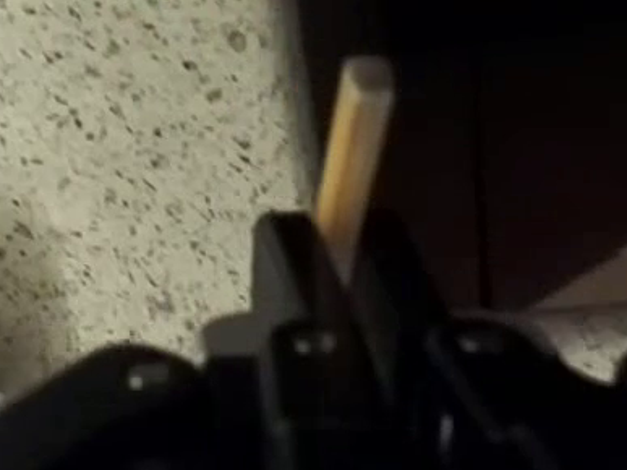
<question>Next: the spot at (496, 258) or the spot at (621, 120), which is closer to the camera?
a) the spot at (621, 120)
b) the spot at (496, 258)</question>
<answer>b</answer>
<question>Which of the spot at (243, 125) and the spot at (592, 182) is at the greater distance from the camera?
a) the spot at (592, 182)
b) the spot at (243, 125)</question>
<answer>a</answer>
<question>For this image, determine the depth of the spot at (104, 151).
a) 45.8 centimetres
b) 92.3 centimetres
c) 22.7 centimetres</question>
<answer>a</answer>
